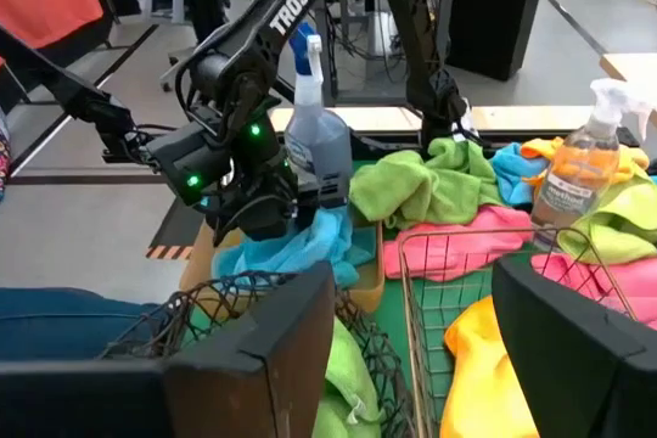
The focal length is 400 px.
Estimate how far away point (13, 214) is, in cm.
185.1
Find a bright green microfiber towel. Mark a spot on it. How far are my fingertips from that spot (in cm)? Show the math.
Where the fingertips would meet: at (411, 284), depth ≈ 10.9 cm
Bright green microfiber towel: at (406, 192), depth ≈ 53.5 cm
Forward = object depth − fingertip depth = 53.5 − 10.9 = 42.6 cm
Right of the fingertips ≈ 3.5 cm
Down from the fingertips ≈ -5.2 cm
Straight-line distance = √(forward² + right² + down²) = √(42.6² + 3.5² + (-5.2)²) = 43.1 cm
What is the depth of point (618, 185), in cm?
57.0
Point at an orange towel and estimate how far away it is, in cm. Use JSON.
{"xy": [41, 22], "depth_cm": 258.6}
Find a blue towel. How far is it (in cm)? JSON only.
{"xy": [285, 254], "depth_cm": 48.9}
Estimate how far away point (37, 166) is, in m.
2.103
